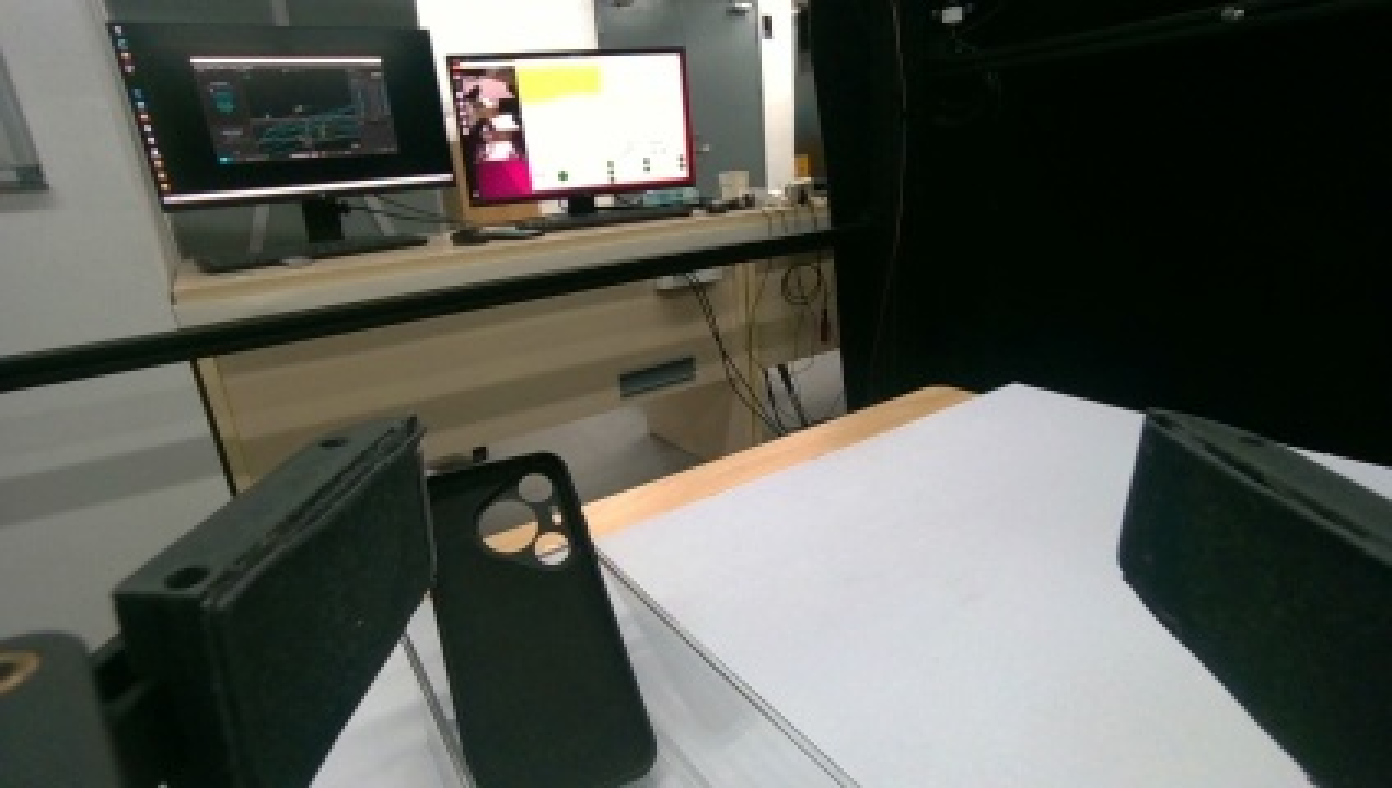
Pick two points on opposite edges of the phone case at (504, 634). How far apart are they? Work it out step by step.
True span ≈ 7.7 cm
Endpoints: (445, 650), (611, 608)
Apparent span = sqrt((611 - 445)^2 + (650 - 608)^2) = 171 px
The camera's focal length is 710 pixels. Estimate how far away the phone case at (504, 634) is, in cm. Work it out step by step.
Distance from the camera = focal length * true span / apparent span = 710 * 7.7 / 171 = 32.0 cm
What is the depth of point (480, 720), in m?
0.305
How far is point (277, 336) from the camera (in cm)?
100.6
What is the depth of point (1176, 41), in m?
1.122
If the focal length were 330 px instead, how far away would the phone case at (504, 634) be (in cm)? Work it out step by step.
Distance from the camera = focal length * true span / apparent span = 330 * 7.7 / 171 = 14.9 cm
